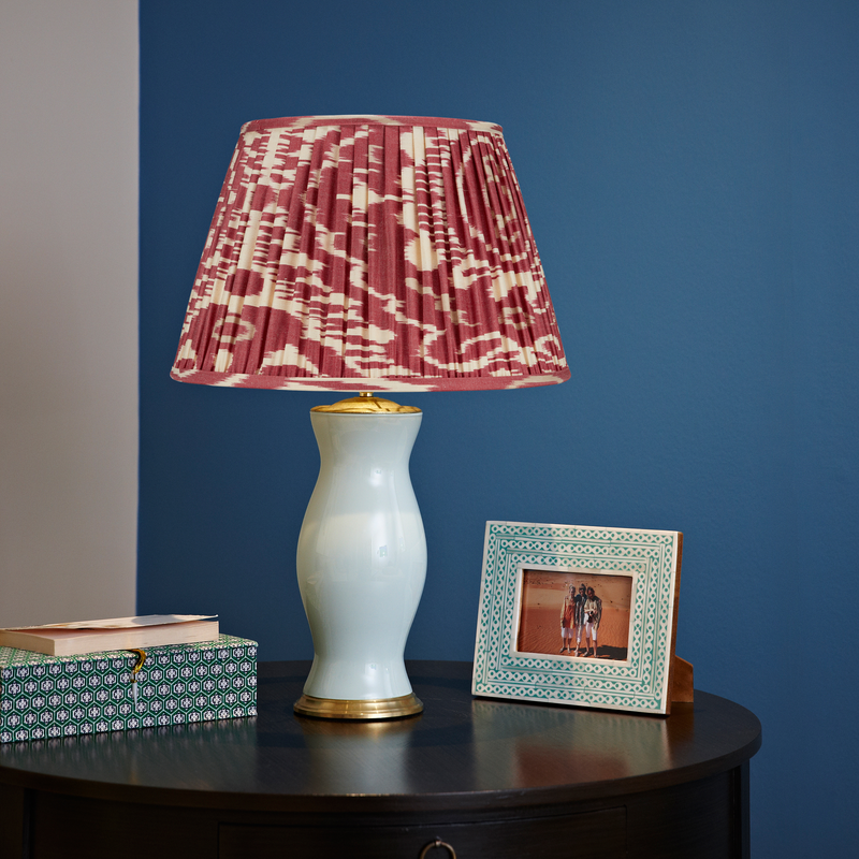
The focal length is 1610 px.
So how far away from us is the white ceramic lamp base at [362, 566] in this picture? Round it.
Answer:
1.5 m.
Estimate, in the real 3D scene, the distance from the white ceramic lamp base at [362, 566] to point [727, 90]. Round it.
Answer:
0.9 m.
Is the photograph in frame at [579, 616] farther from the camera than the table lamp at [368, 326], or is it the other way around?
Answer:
The photograph in frame.
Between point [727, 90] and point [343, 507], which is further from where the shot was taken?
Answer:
Point [727, 90].
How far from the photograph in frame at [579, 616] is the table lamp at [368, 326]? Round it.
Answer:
0.4 m.
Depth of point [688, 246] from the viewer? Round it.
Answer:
2.1 m.
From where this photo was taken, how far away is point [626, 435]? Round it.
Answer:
2.1 m.
